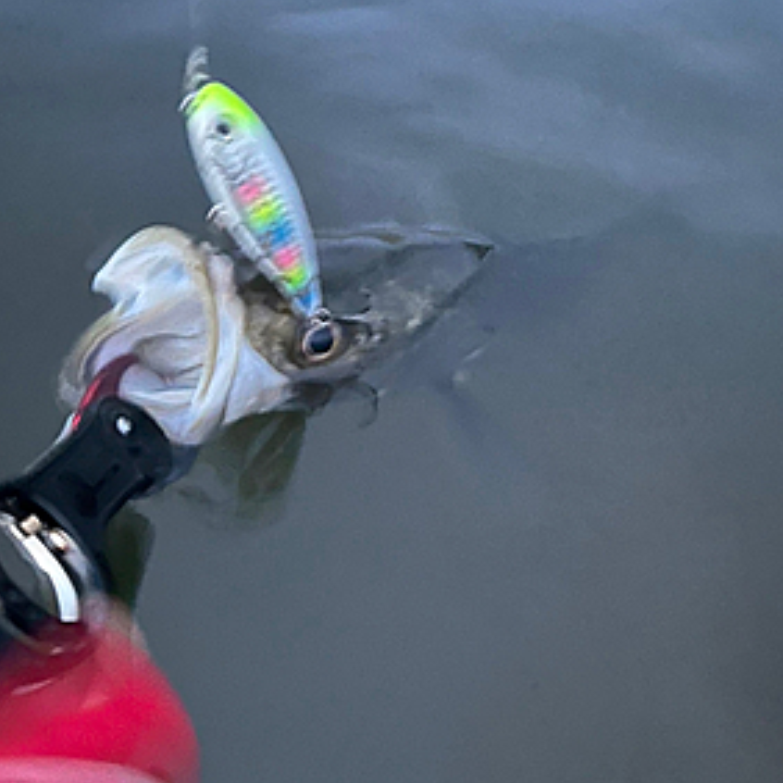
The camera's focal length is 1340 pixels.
The estimated depth of the fishing lure located at (251, 190) from the camera is 45 cm.
In camera coordinates, point (395, 776) has a depth of 40 cm.
Point (79, 159) has a depth from the camera of 54 cm.
In this image, the depth of the fish located at (254, 331) is roughly 47 cm.
The range from the camera to point (598, 231) is 54 cm.
Relative to the camera, point (267, 420) sits at a depth of 47 cm.
